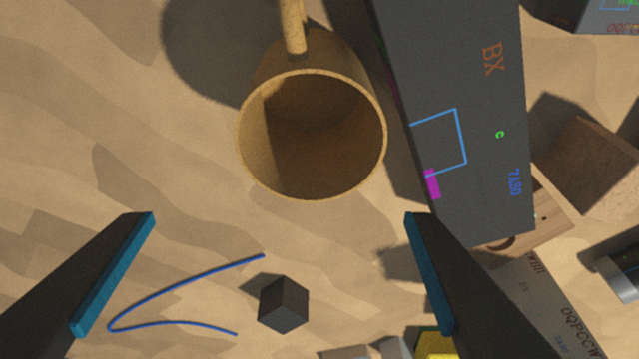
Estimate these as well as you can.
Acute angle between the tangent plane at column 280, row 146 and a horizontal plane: 89°
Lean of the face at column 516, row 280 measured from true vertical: 0°
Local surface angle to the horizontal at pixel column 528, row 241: 0°
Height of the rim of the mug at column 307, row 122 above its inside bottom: 3.1 inches
